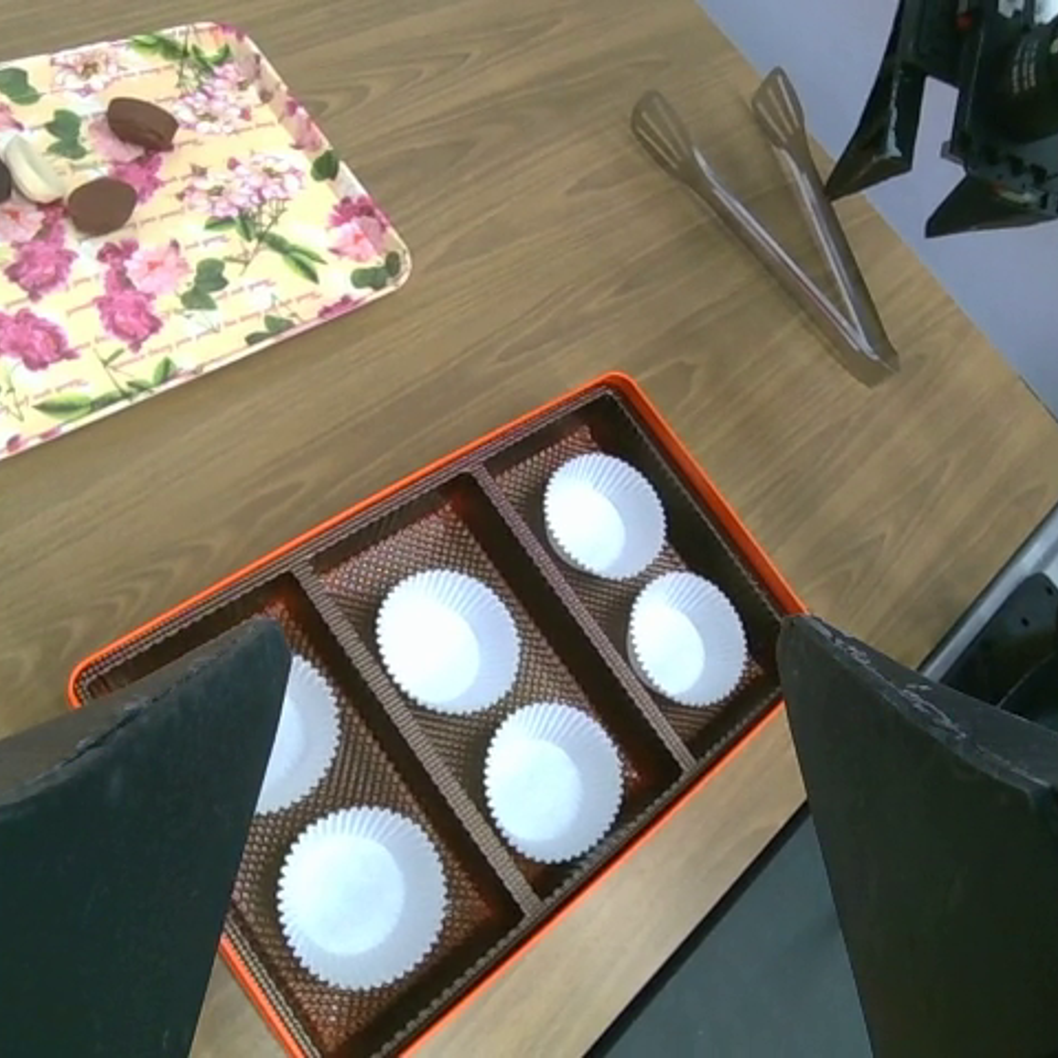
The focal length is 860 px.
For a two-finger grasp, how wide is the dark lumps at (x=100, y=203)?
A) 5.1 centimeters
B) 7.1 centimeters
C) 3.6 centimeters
C) 3.6 centimeters
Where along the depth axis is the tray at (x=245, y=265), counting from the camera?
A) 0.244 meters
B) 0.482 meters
B) 0.482 meters
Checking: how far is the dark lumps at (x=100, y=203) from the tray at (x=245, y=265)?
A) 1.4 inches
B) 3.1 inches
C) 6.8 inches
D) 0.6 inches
B) 3.1 inches
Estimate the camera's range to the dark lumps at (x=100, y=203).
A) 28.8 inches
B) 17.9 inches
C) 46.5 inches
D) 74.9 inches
B) 17.9 inches
